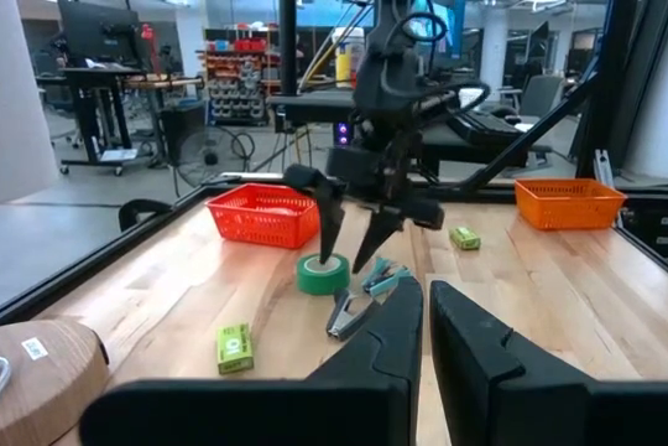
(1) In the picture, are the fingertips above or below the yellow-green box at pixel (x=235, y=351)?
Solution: above
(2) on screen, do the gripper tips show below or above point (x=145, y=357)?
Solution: above
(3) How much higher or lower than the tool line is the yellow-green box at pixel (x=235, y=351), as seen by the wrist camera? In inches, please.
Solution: down: 6.2
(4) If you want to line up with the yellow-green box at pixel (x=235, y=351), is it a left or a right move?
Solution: left
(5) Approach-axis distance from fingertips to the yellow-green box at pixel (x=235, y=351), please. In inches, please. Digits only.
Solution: 7.2
